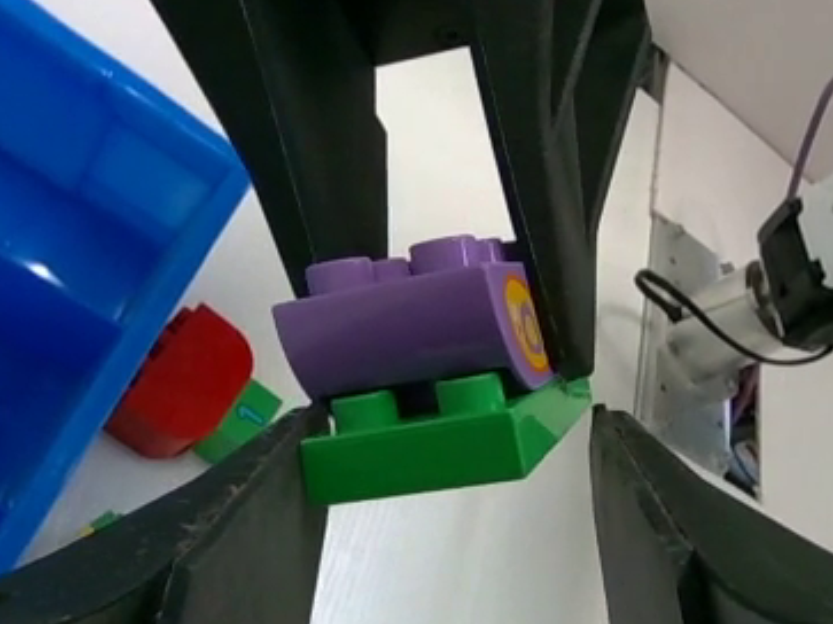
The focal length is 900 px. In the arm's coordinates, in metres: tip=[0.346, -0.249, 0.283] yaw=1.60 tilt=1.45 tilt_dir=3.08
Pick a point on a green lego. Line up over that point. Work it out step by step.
Green lego: pixel (485, 437)
Going straight down, the gripper lands at: (456, 429)
Gap right in the image ≈ -0.010 m (measured parallel to the ground, though from here the point appears right of the landing spot)
Gap up in the image ≈ -0.013 m
Image right, in the arm's axes = (cos(yaw), sin(yaw)) = (cos(1.60), sin(1.60)) = (-0.029, 1.000)
Image up, in the arm's axes = (-sin(yaw), cos(yaw)) = (-1.000, -0.029)
Move = gap right × image right + gap up × image up = -0.010 × (-0.029, 1.000) + (-0.013) × (-1.000, -0.029) = (0.013, -0.010) m
Goal = tip + move = (0.346, -0.249) + (0.013, -0.010) = (0.359, -0.259) m
Distance to move = √(0.013² + (-0.010)²) = 0.016 m
Lined up to begin with (within 0.02 m)? 0.016 < 0.02, so yes
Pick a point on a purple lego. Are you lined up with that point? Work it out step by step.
Purple lego: pixel (434, 315)
Going straight down, the gripper lands at: (456, 429)
Gap right in the image ≈ -0.020 m
Gap up in the image ≈ 0.003 m
Image right, in the arm's axes = (cos(yaw), sin(yaw)) = (cos(1.60), sin(1.60)) = (-0.029, 1.000)
Image up, in the arm's axes = (-sin(yaw), cos(yaw)) = (-1.000, -0.029)
Move = gap right × image right + gap up × image up = -0.020 × (-0.029, 1.000) + 0.003 × (-1.000, -0.029) = (-0.002, -0.020) m
Goal = tip + move = (0.346, -0.249) + (-0.002, -0.020) = (0.344, -0.269) m
Distance to move = √((-0.002)² + (-0.020)²) = 0.02010 m
Lined up (within 0.02 m)? 0.02010 ≥ 0.02, so no
